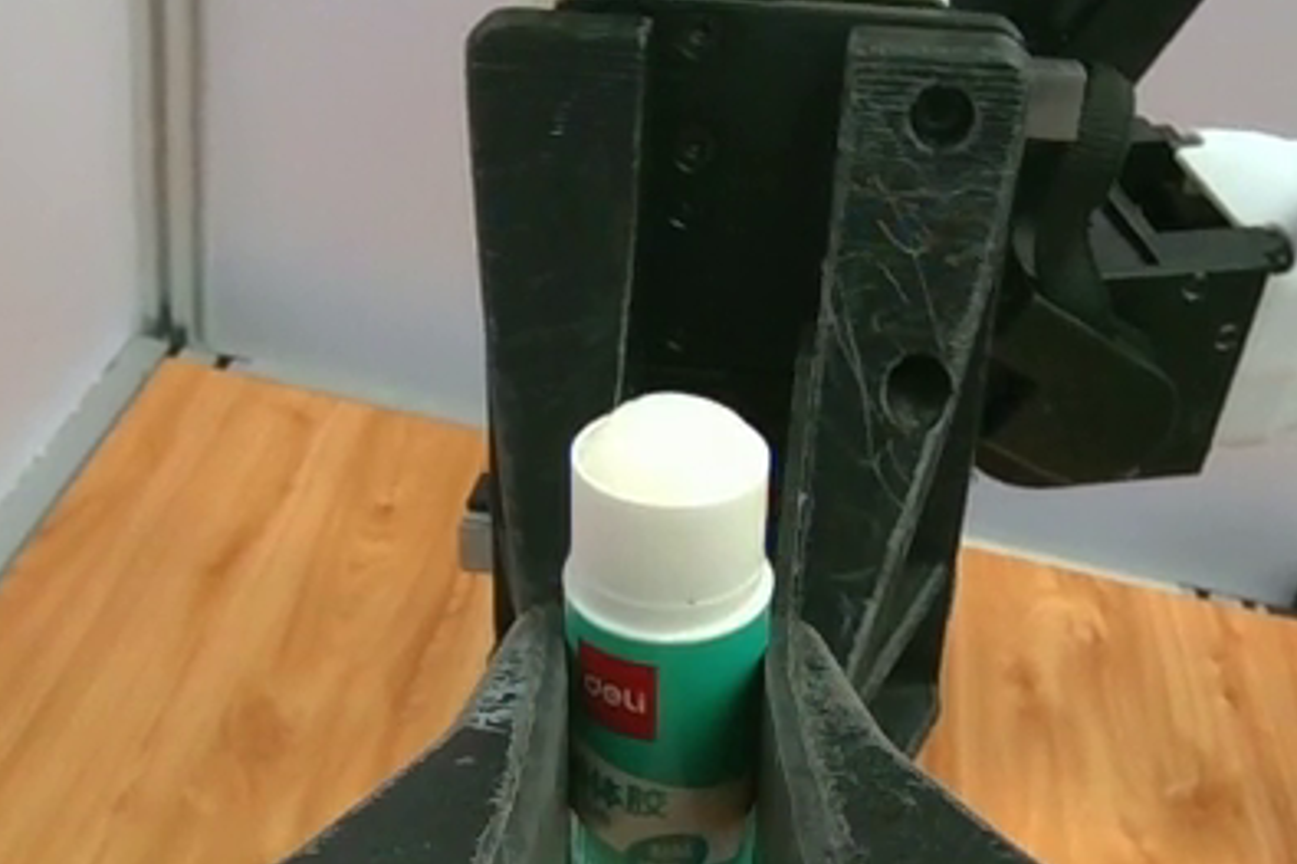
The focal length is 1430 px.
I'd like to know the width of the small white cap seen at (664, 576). 16mm.
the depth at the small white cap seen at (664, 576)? 122mm.
